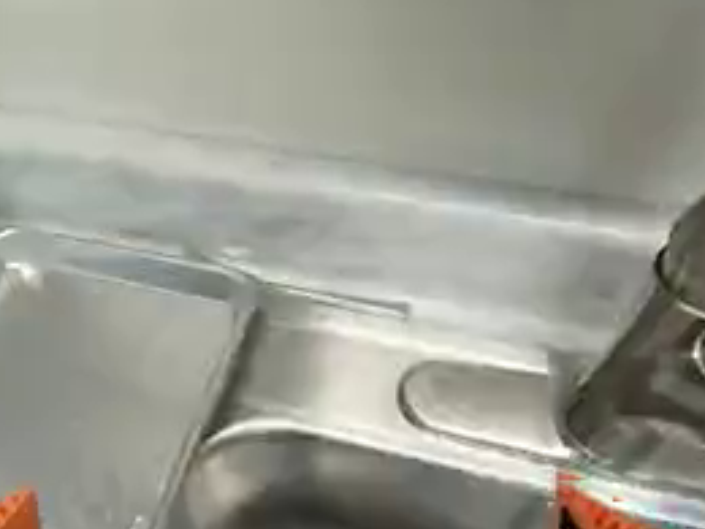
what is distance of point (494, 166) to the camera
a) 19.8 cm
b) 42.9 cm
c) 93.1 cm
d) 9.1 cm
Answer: b
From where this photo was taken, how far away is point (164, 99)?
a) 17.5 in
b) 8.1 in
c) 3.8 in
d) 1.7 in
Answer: a
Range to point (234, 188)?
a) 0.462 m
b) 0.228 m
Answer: a
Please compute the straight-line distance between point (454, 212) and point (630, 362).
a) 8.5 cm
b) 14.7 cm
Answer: b
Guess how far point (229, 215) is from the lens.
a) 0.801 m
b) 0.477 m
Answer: b
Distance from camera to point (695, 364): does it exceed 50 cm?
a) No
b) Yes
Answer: a
